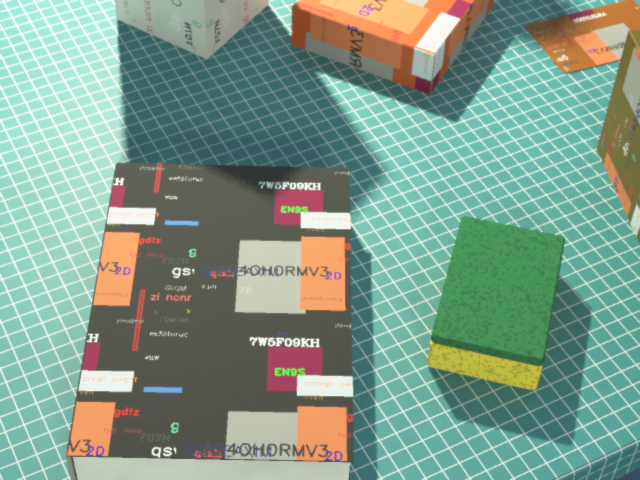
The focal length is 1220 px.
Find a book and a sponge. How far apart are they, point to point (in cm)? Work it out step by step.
Book: pixel (219, 328), depth ~ 60.2 cm
Sponge: pixel (497, 303), depth ~ 62.6 cm
Difference in the image plane ~ 14.1 cm
Depth difference = 62.6 - 60.2 = 2.4 cm
Total distance = sqrt(difference in the image plane**2 + depth difference**2) = sqrt(14.1**2 + 2.4**2) = 14.3 cm
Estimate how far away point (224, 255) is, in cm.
63.4
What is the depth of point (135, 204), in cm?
65.7
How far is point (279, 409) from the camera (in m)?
0.571
